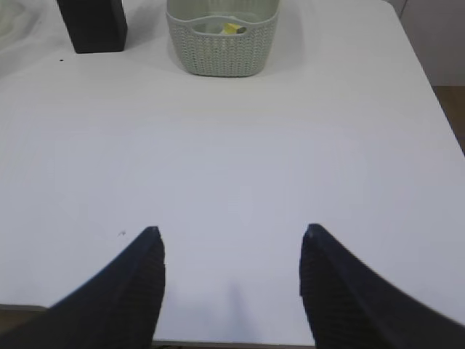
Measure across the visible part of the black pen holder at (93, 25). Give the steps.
True span ≈ 9.0 cm
Opposite edges: (66, 26), (127, 26)
Span in pixels = 127 - 66 = 61 px
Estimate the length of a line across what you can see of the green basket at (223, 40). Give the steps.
True span ≈ 14.0 cm
Opposite edges: (171, 38), (273, 38)
Span in pixels = 273 - 171 = 102 px
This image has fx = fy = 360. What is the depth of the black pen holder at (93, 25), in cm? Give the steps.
Distance from the camera = focal length * true span / span in pixels = 360 * 9.0 / 61 = 53.1 cm
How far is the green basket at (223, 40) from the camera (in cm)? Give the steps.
Distance from the camera = focal length * true span / span in pixels = 360 * 14.0 / 102 = 49.4 cm
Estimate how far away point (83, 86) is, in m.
0.511
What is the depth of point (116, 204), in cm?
38.8
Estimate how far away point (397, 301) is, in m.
0.074
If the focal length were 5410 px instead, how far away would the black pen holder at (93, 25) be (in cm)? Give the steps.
Distance from the camera = focal length * true span / span in pixels = 5410 * 9.0 / 61 = 798.2 cm
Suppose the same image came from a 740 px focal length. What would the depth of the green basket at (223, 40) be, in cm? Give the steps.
Distance from the camera = focal length * true span / span in pixels = 740 * 14.0 / 102 = 101.6 cm
